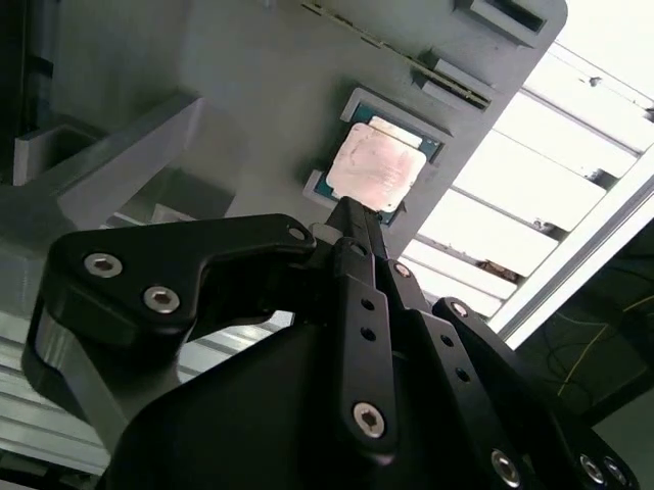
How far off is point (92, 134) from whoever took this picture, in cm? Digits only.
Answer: 22.1
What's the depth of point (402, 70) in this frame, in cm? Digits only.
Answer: 20.0
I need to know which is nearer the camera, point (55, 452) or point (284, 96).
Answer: point (284, 96)
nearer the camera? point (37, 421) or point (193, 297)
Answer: point (193, 297)
